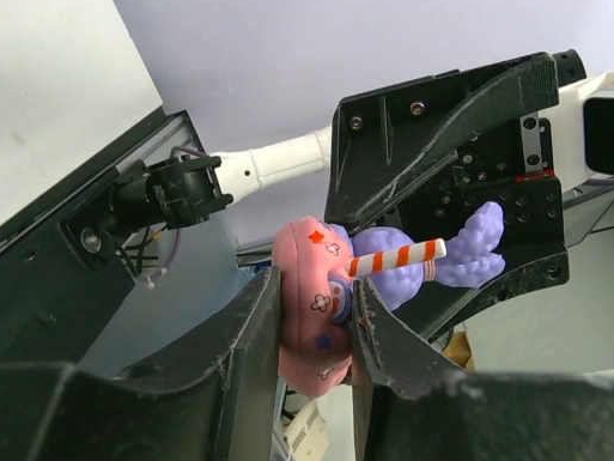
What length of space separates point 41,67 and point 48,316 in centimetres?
28.7

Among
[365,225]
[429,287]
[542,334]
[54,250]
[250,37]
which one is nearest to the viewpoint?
[365,225]

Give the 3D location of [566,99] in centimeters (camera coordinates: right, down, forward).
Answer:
(13.3, -6.7, 23.1)

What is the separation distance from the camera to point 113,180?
0.621 metres

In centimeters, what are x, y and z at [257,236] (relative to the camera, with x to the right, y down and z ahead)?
(-9.7, 1.2, 95.4)

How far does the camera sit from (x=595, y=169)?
238 millimetres

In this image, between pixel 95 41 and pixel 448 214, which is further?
pixel 95 41

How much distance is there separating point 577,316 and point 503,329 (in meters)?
0.510

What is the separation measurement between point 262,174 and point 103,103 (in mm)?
256

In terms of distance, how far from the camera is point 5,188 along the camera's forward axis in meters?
0.466

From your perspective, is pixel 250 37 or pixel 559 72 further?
pixel 250 37

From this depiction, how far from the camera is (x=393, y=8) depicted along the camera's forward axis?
0.741 m

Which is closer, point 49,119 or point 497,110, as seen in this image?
point 497,110

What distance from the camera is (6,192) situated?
1.524 feet

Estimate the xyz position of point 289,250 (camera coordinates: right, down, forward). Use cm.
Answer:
(-0.5, 0.6, 14.7)

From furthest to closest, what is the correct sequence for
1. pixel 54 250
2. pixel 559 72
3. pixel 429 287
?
pixel 54 250, pixel 559 72, pixel 429 287

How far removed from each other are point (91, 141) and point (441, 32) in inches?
21.73

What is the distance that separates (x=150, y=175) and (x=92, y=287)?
14.3 centimetres

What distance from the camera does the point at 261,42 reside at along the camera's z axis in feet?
2.591

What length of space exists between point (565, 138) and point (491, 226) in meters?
0.062

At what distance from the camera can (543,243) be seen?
0.821 ft

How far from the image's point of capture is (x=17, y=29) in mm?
528

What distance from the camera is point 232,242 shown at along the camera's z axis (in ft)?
3.096
